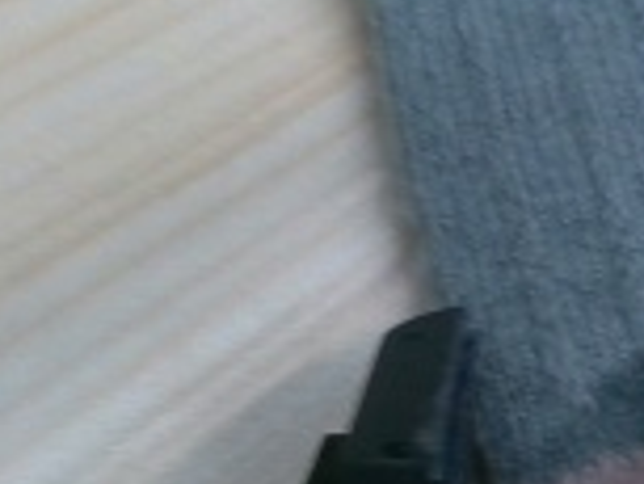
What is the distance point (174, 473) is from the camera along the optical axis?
11.2 cm

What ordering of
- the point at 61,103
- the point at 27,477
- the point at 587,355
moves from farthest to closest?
the point at 61,103
the point at 27,477
the point at 587,355

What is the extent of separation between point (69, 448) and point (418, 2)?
7.5 centimetres

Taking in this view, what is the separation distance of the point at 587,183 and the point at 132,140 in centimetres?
6.4

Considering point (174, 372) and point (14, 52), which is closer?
point (174, 372)

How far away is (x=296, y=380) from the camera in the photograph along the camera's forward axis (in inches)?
4.58

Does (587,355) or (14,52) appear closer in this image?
(587,355)

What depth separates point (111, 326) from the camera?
12.1 centimetres

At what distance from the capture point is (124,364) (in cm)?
11.9

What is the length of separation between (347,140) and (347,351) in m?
0.03

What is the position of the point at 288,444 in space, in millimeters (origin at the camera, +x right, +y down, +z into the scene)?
(-4, 25, 113)

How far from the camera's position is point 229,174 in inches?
5.12

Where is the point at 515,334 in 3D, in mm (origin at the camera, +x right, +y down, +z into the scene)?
(20, 9, 92)

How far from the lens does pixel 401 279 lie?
122 millimetres

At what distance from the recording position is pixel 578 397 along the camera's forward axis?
0.09 m

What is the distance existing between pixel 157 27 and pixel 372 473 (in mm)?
91

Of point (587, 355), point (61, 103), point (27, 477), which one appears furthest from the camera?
point (61, 103)

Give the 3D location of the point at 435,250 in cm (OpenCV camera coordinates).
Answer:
(1.2, 0.1, 9.9)

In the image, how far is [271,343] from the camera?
0.12 m

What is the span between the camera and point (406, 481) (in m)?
0.07

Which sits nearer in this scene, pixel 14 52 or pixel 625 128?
pixel 625 128

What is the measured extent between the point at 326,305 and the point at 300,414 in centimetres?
1.5
